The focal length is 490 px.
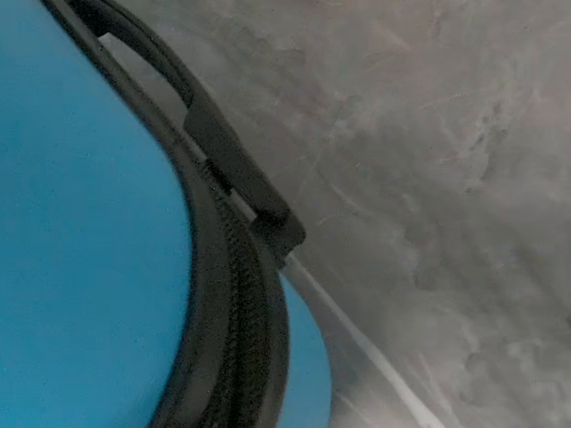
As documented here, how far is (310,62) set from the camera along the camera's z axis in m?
0.260

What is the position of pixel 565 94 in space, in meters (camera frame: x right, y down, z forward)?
(0.105, -0.042, 0.205)

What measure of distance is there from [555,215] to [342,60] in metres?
0.117

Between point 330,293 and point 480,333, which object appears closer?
point 480,333

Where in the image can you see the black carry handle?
[217,139]

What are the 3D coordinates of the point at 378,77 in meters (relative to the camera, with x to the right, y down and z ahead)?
(0.042, -0.058, 0.241)

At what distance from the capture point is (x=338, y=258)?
0.700ft

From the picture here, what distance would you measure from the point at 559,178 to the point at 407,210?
53 millimetres

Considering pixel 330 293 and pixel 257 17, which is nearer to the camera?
pixel 330 293

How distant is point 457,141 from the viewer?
0.214 m

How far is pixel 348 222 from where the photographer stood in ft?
0.715

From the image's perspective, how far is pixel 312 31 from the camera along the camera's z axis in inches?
10.55

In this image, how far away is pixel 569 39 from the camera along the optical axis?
21.3 cm

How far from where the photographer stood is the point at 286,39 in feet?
0.894

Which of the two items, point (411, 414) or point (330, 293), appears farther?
point (330, 293)

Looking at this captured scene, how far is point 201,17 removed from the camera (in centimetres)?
30.9

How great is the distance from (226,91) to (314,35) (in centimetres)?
5.3

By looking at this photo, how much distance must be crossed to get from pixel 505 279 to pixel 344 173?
0.254 feet
